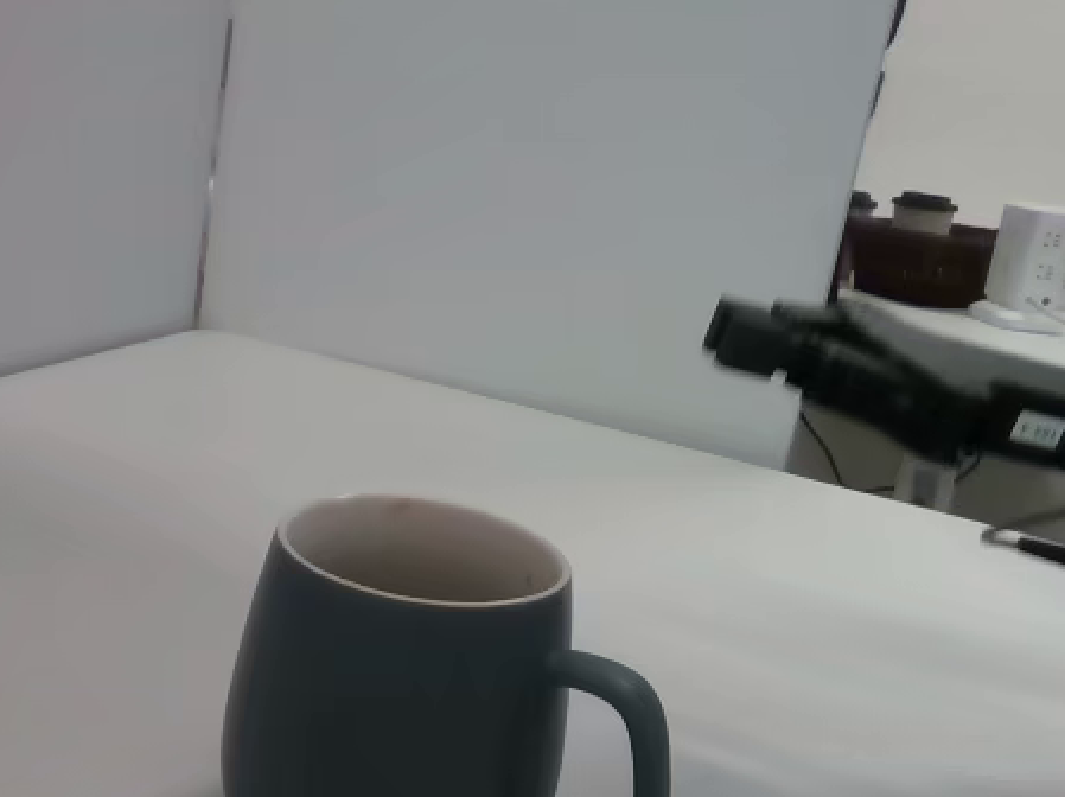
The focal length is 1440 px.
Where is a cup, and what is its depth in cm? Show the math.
Position in the image: (394, 729)
Edge pixels: (228, 702), (658, 702)
Size in the image = 658 - 228 = 430 px
Physical size ≈ 11.3 cm
Distance = focal length · physical size / size in the image = 1440 · 11.3 / 430 = 37.8 cm
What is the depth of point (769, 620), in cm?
61.5
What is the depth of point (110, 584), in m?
0.547
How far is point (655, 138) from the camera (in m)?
0.837
